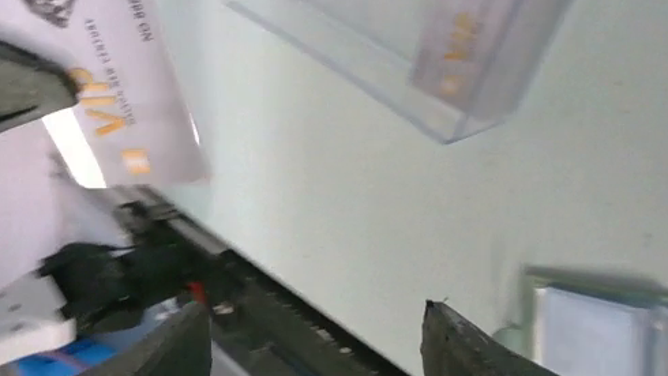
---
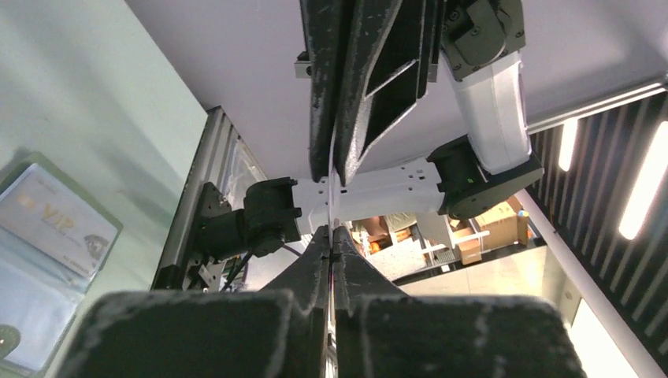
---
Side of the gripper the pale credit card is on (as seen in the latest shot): left
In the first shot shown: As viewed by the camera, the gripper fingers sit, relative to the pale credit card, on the right.
